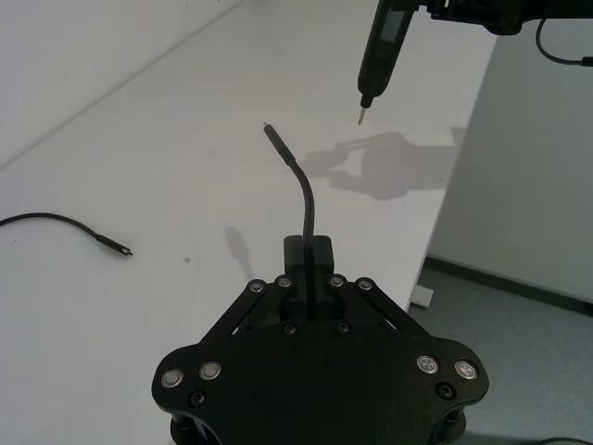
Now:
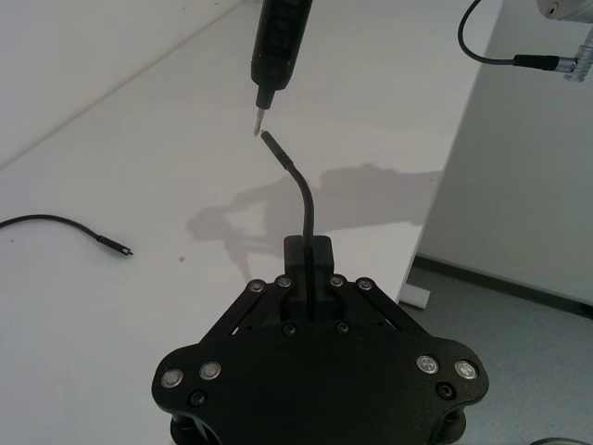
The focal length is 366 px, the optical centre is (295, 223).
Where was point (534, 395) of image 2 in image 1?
[537, 395]
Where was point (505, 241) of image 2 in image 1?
[509, 240]
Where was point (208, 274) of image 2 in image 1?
[212, 276]
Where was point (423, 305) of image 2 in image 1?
[427, 304]
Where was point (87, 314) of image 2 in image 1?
[89, 316]
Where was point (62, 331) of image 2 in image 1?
[63, 333]
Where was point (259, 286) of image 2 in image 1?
on the gripper
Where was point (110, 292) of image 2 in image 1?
[112, 293]
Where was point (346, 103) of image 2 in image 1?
[351, 100]
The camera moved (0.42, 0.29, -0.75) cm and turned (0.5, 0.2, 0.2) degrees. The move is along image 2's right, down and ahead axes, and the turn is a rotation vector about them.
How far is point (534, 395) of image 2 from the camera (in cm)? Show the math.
Match in image 1: (537, 395)
Lens distortion: small
Corrected for the turn = (537, 395) rotated by (-0.5, -0.2, -0.2) degrees = (537, 398)
Parallax in x = 537 − 534 = 3 px, too small to triangulate
Estimated depth ≈ 89.6 cm
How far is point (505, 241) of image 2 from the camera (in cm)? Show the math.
Match in image 1: (509, 240)
Lens distortion: small
Corrected for the turn = (509, 240) rotated by (-0.5, -0.2, -0.2) degrees = (507, 242)
Parallax in x = 507 − 505 = 2 px, too small to triangulate
Estimated depth ≈ 98.7 cm
